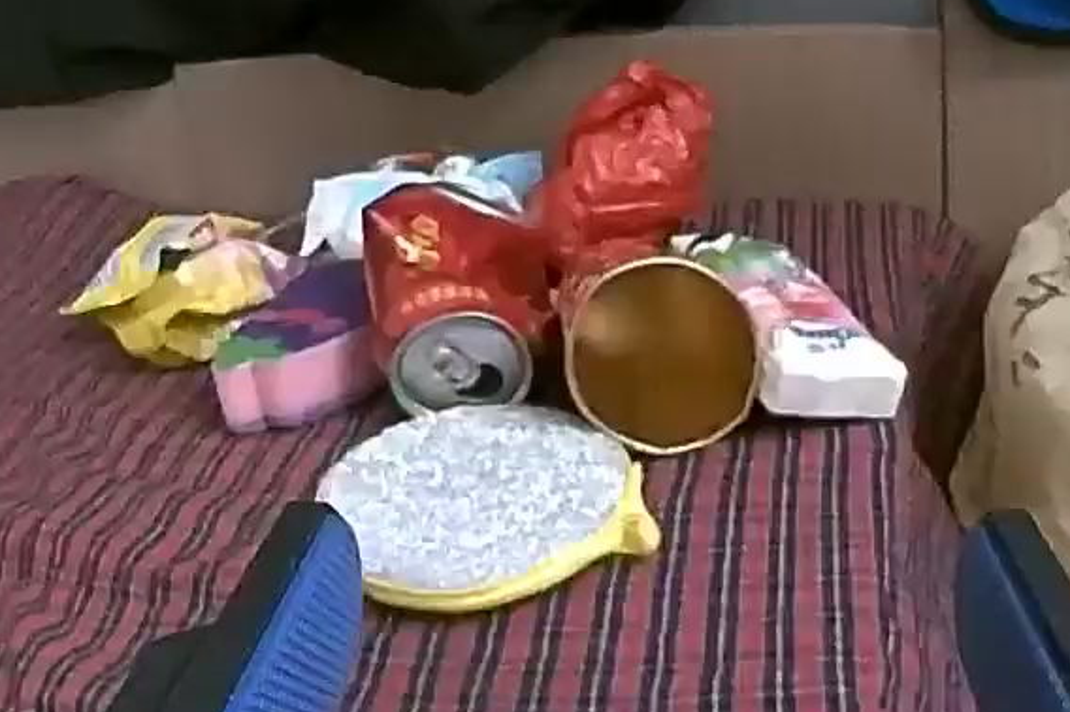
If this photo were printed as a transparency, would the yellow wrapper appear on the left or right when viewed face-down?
right

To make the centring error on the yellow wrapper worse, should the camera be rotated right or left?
right

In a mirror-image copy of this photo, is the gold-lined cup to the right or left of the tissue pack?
right

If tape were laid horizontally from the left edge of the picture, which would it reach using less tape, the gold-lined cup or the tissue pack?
the gold-lined cup

